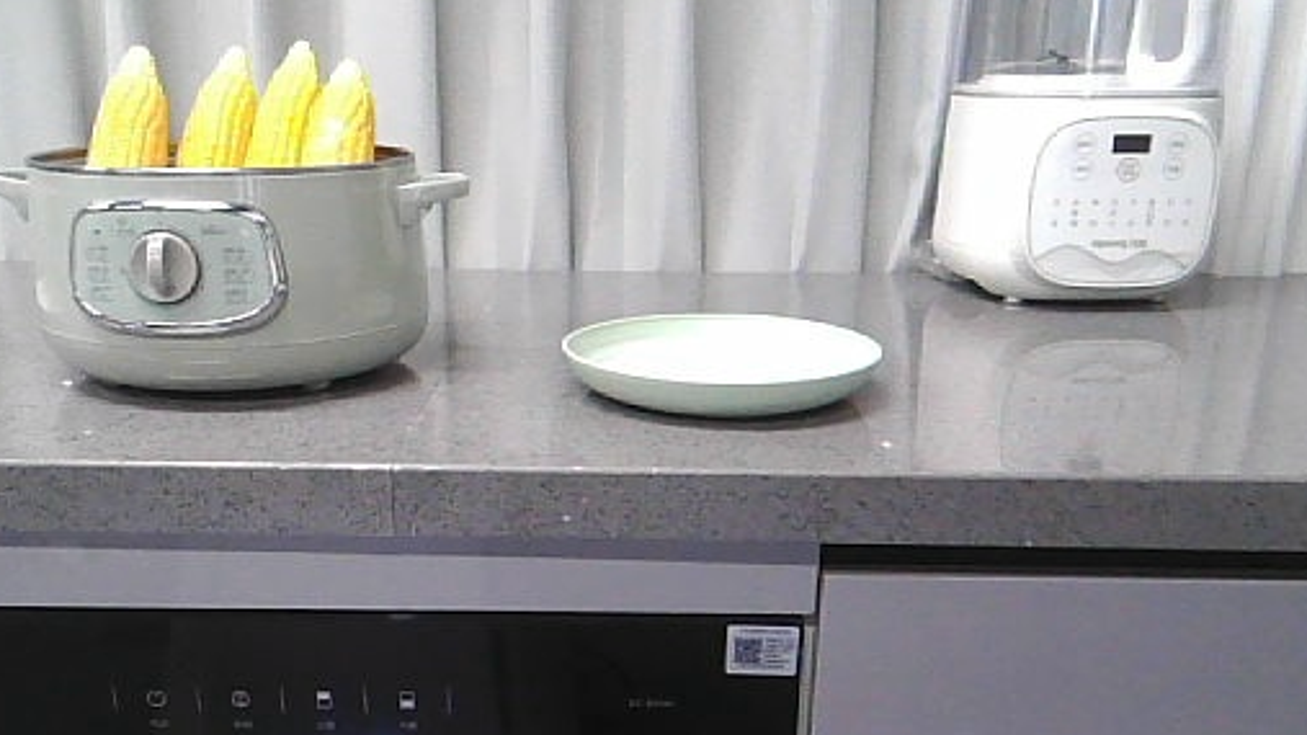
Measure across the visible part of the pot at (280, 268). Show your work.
True size ≈ 24.0 cm
Edge pixels: (35, 270), (424, 267)
Size in pixels = √((424 − 35)² + (270 − 267)²) = 389 px
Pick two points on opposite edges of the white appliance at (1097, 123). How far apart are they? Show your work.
True size ≈ 22.6 cm
Edge pixels: (950, 117), (1218, 129)
Size in pixels = √((1218 − 950)² + (129 − 117)²) = 268 px
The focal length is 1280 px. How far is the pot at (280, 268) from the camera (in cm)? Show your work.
Depth = focal length × true size / size in pixels = 1280 × 24.0 / 389 = 79.0 cm
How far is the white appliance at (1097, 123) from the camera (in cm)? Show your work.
Depth = focal length × true size / size in pixels = 1280 × 22.6 / 268 = 107.9 cm
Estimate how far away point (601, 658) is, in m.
0.736
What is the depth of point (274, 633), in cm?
73.8
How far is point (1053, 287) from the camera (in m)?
1.051
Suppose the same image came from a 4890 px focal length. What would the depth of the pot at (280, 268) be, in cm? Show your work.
Depth = focal length × true size / size in pixels = 4890 × 24.0 / 389 = 301.7 cm
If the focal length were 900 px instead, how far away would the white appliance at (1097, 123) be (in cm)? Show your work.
Depth = focal length × true size / size in pixels = 900 × 22.6 / 268 = 75.9 cm
